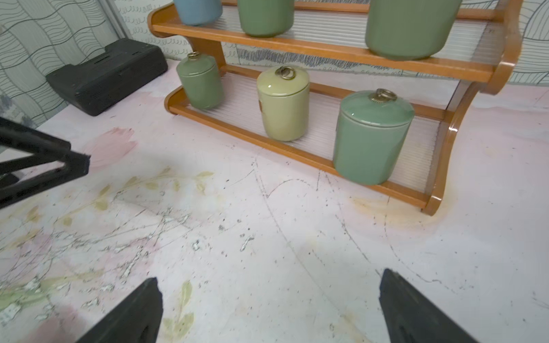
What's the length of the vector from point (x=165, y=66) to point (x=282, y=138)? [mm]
451mm
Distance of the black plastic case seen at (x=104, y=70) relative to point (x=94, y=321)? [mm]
495mm
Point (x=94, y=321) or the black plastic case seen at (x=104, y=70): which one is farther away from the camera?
the black plastic case seen at (x=104, y=70)
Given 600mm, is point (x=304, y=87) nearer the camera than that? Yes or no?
yes
